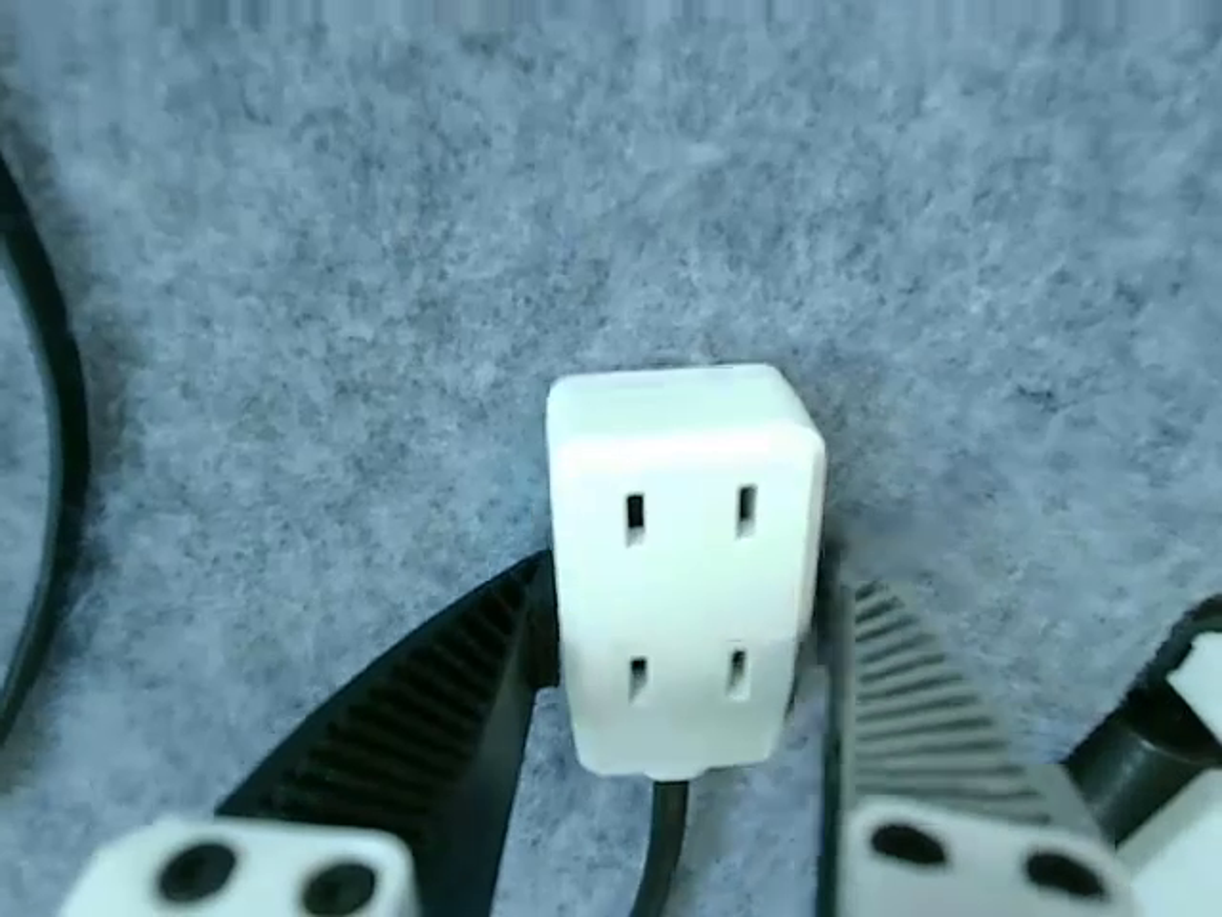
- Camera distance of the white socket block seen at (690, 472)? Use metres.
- 0.096 metres
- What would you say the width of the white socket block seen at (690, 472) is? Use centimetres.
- 3.2 centimetres
